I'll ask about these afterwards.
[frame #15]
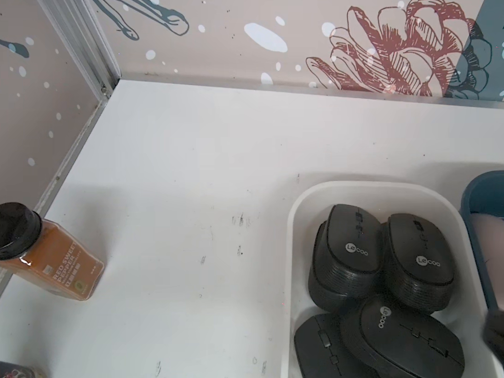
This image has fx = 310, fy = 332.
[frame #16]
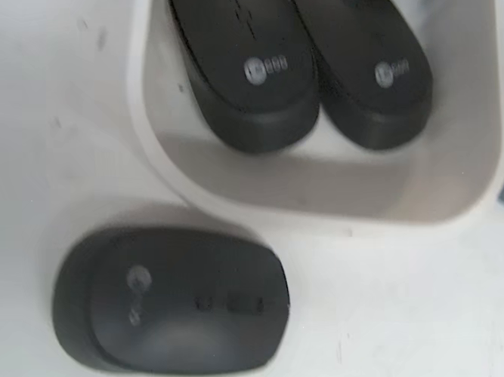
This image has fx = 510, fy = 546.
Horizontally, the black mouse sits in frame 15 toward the right.
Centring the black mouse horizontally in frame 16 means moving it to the right.
